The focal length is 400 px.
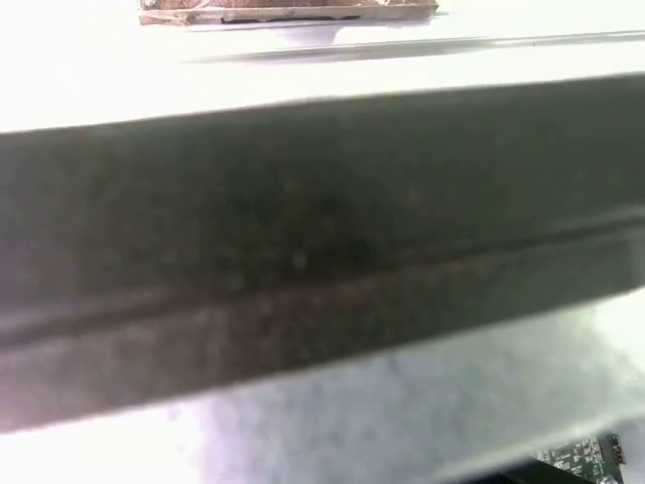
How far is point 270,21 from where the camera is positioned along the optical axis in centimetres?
21.1

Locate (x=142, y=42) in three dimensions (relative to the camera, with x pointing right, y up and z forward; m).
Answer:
(-0.089, 0.103, 0.198)

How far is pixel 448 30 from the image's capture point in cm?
23.0

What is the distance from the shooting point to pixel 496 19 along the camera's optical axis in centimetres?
23.7

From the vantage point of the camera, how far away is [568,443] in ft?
0.601

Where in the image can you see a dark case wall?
(323, 233)

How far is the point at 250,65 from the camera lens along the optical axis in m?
0.208

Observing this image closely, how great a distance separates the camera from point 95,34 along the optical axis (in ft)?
0.640

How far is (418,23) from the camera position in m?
0.227

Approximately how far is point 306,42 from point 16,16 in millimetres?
139

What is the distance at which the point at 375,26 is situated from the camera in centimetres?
22.2

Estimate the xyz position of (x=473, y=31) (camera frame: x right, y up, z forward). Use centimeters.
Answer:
(8.9, 12.7, 23.2)
